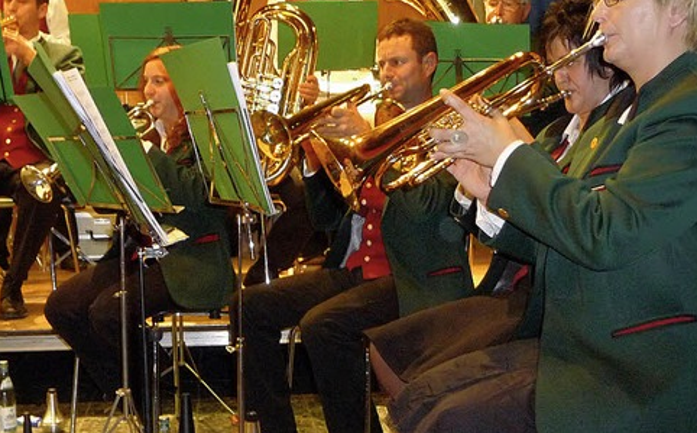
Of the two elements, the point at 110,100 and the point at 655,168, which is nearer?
the point at 655,168

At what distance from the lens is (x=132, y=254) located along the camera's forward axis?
4.63m

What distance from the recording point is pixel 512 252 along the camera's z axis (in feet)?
8.80

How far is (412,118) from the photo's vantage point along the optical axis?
293cm

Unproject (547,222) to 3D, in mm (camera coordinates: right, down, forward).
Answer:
(369, 11, 2169)

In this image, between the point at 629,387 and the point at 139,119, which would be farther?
the point at 139,119

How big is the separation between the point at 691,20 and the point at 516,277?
3.81 feet

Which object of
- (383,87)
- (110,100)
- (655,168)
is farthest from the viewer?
(383,87)

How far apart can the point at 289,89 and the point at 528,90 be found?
138cm

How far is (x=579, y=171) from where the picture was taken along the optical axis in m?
2.43

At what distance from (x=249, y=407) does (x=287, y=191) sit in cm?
131

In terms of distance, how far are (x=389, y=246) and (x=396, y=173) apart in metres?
0.26

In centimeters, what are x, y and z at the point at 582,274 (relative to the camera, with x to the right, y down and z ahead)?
(45, 11, 223)

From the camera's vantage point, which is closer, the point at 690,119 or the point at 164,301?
the point at 690,119

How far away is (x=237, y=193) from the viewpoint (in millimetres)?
3197

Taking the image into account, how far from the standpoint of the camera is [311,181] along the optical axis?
14.1 ft

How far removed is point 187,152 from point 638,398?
2.58m

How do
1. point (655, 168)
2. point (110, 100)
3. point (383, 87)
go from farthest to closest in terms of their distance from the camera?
point (383, 87) > point (110, 100) > point (655, 168)

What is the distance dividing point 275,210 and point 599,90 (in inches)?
35.8

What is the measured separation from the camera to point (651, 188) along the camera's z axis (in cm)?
208

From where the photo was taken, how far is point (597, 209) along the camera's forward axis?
2.13 meters

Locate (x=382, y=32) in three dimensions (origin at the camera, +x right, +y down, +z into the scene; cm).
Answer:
(12, -67, 428)

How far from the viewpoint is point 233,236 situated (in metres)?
5.11
